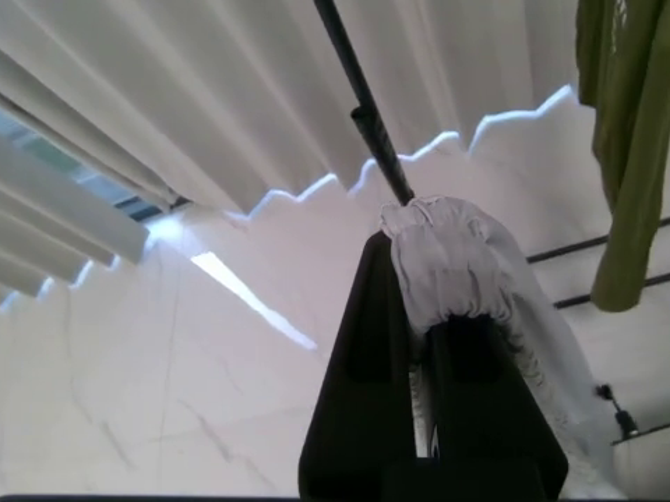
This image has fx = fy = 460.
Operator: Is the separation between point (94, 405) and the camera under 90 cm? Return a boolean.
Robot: false
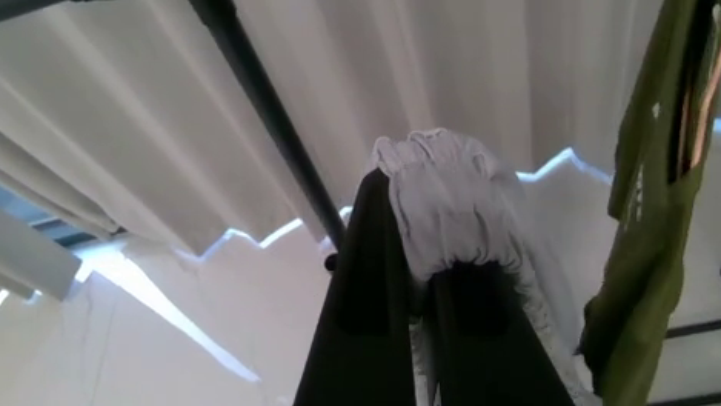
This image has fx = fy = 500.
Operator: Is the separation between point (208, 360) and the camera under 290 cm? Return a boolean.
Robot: true
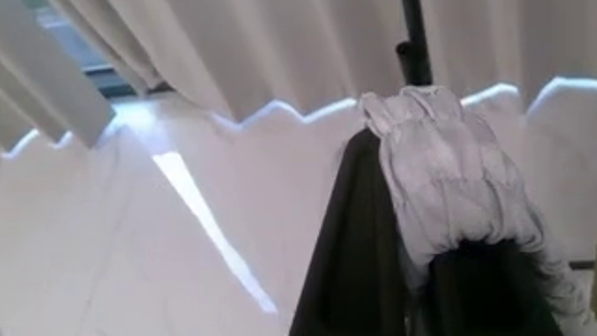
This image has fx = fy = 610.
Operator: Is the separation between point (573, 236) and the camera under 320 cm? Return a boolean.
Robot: true
